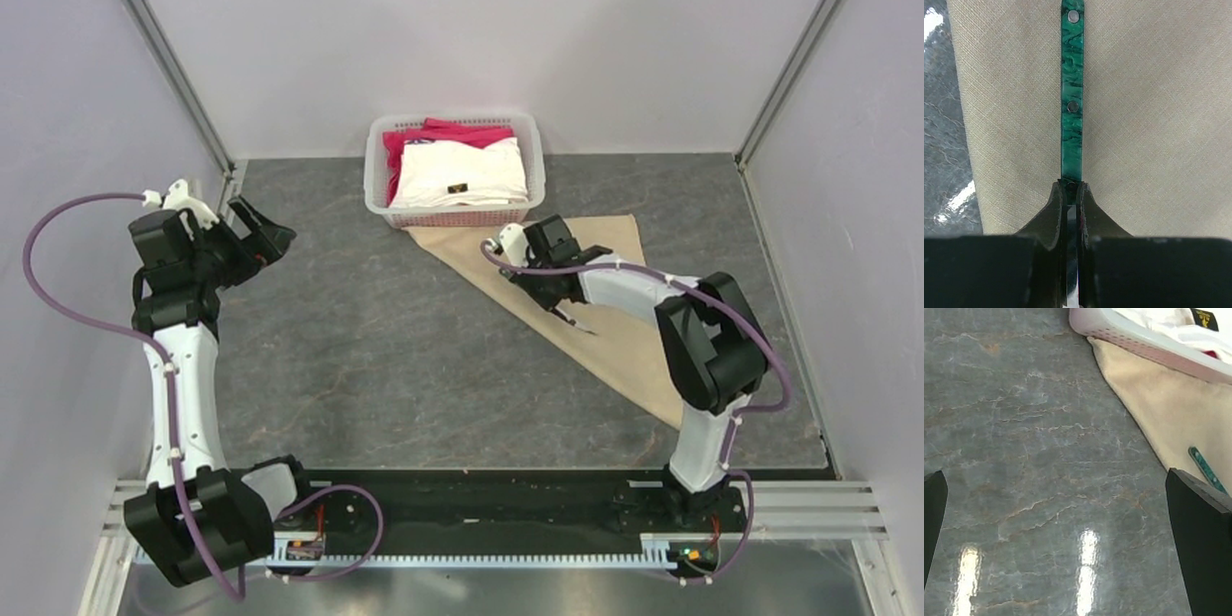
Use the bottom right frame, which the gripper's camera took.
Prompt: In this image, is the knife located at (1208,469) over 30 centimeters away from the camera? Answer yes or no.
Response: yes

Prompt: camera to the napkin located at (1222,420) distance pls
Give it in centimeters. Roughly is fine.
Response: It's about 61 centimeters away.

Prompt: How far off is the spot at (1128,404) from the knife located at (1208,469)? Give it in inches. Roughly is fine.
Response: About 7 inches.

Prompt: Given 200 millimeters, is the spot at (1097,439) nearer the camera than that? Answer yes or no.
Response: no

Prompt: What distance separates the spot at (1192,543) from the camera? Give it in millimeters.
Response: Somewhere near 125 millimeters.

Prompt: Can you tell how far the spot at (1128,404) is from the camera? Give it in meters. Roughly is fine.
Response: Estimated at 0.50 meters.

